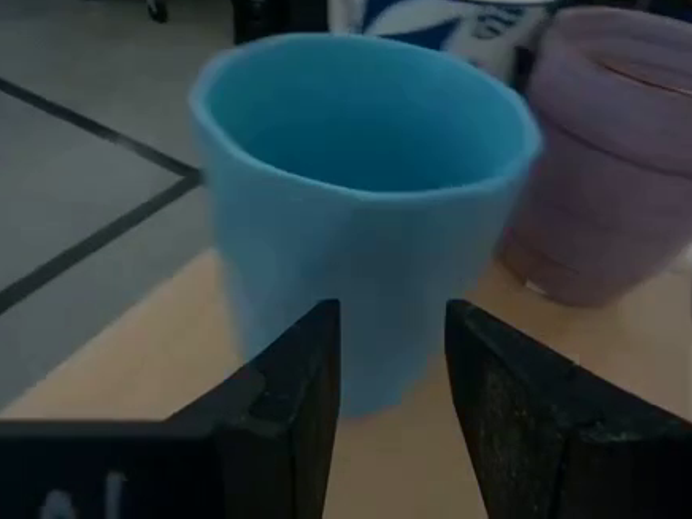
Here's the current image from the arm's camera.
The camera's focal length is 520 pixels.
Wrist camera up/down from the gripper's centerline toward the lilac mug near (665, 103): up
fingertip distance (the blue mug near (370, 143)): 8.2 cm
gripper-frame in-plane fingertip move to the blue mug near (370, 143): 0.5 cm to the left and 2.6 cm up
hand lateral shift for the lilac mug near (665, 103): 8.3 cm to the right
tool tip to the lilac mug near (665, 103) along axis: 6.1 cm
